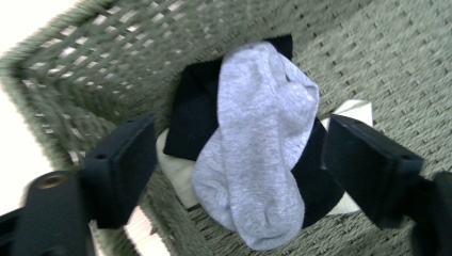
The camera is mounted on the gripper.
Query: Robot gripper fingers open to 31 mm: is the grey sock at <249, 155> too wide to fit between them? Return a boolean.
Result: true
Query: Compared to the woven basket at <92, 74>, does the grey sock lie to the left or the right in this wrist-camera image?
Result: right
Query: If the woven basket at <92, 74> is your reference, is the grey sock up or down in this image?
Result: down
